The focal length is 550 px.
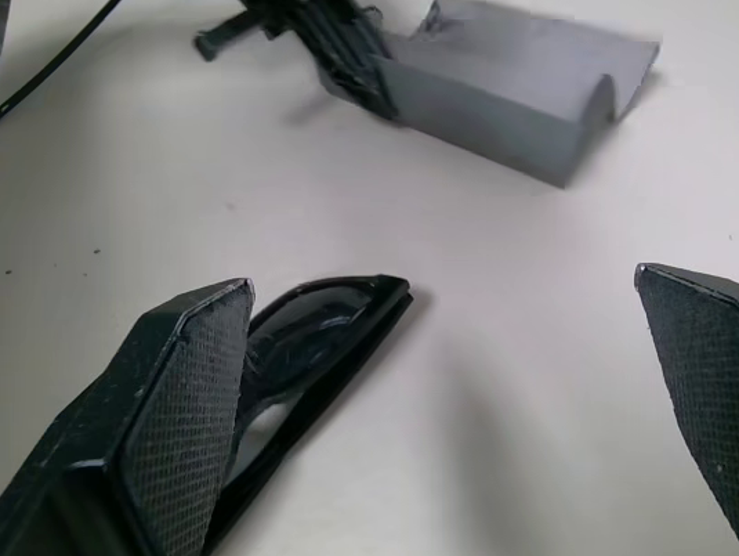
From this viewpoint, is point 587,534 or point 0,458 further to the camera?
point 0,458

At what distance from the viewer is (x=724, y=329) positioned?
0.240ft

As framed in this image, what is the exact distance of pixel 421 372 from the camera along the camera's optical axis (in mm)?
191

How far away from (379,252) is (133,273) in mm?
103

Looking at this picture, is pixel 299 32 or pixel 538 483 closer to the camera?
pixel 538 483

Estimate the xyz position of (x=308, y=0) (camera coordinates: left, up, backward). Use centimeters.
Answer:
(2.9, 13.3, -26.1)

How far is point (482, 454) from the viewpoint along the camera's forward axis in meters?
0.170

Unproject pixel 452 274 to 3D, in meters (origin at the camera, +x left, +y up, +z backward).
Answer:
(-0.033, 0.001, -0.219)

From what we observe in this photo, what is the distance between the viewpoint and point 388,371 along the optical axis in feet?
0.633

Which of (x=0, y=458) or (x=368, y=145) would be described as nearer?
(x=0, y=458)

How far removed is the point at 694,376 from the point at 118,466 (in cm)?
7.9

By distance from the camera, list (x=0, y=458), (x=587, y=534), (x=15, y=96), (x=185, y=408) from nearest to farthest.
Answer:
(x=185, y=408) < (x=587, y=534) < (x=0, y=458) < (x=15, y=96)

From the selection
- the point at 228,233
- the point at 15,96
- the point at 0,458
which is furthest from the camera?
the point at 15,96

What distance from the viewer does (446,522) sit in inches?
6.23

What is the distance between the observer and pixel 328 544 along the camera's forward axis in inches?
6.21

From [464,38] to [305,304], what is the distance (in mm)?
205

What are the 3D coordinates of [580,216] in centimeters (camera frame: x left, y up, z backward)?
(-9.3, 2.7, -23.6)

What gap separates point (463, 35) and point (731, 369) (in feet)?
0.961

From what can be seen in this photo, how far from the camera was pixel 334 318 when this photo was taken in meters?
0.190

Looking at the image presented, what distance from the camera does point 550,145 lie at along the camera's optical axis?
0.236 m

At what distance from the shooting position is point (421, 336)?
0.201 m

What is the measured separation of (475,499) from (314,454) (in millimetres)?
52

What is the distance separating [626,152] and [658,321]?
196mm
